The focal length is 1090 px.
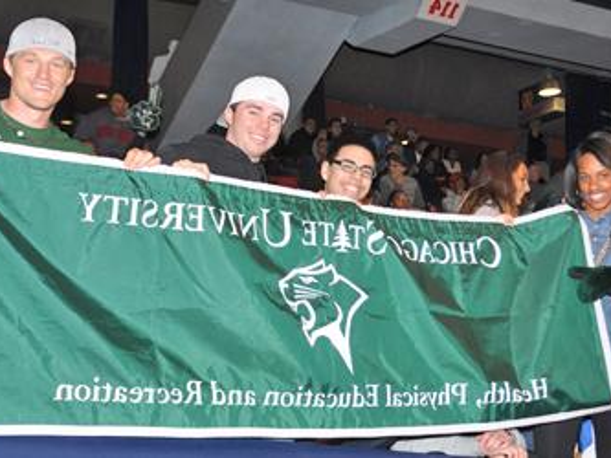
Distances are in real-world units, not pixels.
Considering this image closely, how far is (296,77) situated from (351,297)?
9684mm

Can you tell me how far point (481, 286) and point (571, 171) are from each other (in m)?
0.63

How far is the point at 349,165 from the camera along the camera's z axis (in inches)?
162

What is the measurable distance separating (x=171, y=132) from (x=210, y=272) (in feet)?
33.3

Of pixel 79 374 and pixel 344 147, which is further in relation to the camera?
pixel 344 147

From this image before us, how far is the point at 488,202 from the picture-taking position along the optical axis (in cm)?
452

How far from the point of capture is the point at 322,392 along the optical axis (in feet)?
11.3

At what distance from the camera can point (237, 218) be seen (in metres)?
3.53

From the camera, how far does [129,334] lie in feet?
10.4

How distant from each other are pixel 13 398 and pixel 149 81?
12.5 m

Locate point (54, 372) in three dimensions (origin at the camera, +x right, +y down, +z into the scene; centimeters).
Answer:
(-69, 40, 301)

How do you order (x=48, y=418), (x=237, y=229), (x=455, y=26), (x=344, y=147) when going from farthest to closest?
(x=455, y=26) → (x=344, y=147) → (x=237, y=229) → (x=48, y=418)

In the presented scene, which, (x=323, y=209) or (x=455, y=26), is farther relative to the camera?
(x=455, y=26)

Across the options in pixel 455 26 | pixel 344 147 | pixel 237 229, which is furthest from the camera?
pixel 455 26

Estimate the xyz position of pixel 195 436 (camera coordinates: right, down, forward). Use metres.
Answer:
(-0.32, 0.61, 3.18)

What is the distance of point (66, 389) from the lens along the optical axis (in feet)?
9.88

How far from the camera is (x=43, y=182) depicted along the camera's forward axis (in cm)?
320

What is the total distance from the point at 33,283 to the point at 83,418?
0.41 m

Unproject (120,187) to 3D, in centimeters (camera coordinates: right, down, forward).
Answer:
(-56, -13, 333)

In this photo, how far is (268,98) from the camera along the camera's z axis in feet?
13.3

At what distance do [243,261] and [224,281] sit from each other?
106 millimetres

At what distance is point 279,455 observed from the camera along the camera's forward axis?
311 centimetres

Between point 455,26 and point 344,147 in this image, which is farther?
point 455,26
